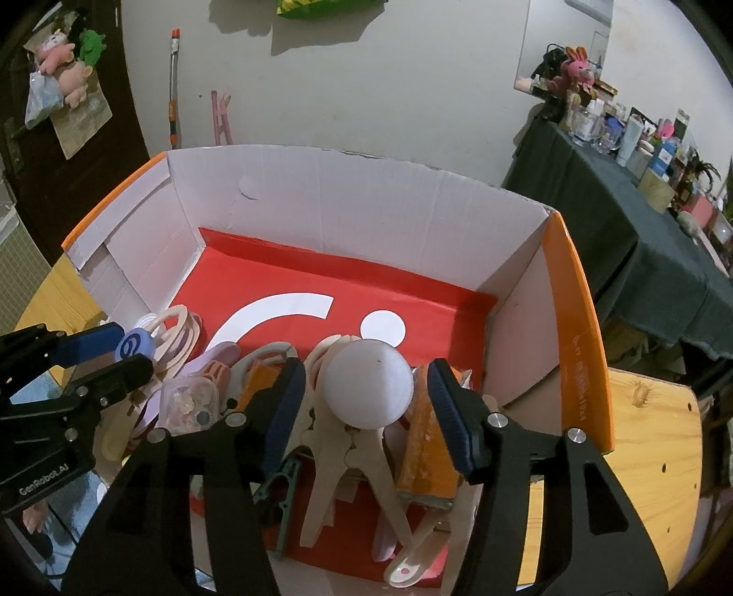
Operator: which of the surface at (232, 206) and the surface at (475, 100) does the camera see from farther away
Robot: Between the surface at (232, 206) and the surface at (475, 100), the greater distance from the camera belongs to the surface at (475, 100).
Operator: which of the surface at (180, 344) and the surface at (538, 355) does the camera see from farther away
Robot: Between the surface at (180, 344) and the surface at (538, 355), the greater distance from the camera belongs to the surface at (180, 344).
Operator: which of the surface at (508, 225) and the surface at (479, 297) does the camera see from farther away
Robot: Between the surface at (508, 225) and the surface at (479, 297), the greater distance from the camera belongs to the surface at (479, 297).
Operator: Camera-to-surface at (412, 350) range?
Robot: Measured from the camera, the surface at (412, 350) is 0.191 metres away.
